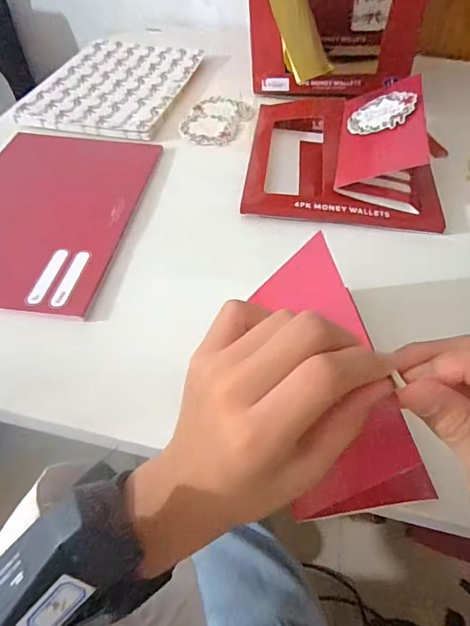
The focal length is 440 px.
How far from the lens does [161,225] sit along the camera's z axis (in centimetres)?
42.1

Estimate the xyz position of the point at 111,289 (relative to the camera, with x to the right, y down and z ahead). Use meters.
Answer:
(-0.104, -0.020, 0.372)

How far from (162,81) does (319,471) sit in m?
0.594

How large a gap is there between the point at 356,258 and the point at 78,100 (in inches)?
16.62

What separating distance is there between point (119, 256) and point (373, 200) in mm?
246

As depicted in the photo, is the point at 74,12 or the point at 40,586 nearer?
the point at 40,586

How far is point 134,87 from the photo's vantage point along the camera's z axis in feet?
1.964

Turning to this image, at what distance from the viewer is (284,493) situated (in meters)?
0.180

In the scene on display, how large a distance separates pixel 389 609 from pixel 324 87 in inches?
31.17

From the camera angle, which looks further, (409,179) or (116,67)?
(116,67)

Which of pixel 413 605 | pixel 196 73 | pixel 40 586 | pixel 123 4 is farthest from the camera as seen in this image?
pixel 123 4

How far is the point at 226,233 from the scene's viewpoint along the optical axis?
1.373 feet

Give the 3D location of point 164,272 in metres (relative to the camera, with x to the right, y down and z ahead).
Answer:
(-0.063, -0.036, 0.391)

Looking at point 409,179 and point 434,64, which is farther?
point 434,64

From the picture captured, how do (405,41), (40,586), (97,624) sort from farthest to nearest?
(405,41) > (97,624) > (40,586)

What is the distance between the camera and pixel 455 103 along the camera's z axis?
62.0 cm

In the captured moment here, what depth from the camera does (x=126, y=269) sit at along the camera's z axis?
0.388 meters

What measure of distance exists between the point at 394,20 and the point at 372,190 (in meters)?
0.252

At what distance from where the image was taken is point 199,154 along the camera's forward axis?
495 mm

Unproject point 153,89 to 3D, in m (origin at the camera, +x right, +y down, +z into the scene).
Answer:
(-0.111, -0.303, 0.597)

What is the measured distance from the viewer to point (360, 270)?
38.1 cm

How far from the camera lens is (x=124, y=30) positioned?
80.7cm

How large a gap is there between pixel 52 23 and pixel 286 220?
2.418 feet
